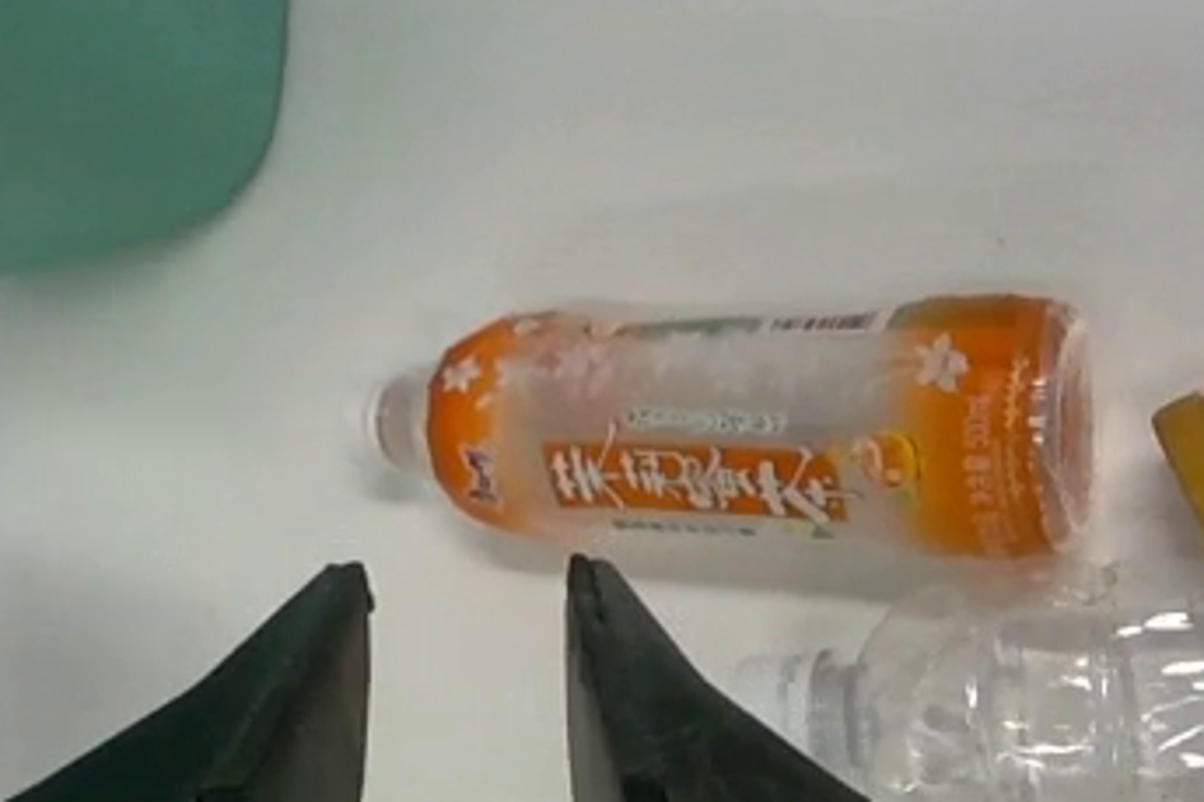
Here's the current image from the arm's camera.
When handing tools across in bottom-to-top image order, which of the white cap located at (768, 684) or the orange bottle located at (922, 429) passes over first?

The white cap.

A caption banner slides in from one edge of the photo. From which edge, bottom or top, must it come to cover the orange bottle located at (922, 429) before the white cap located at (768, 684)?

Top.

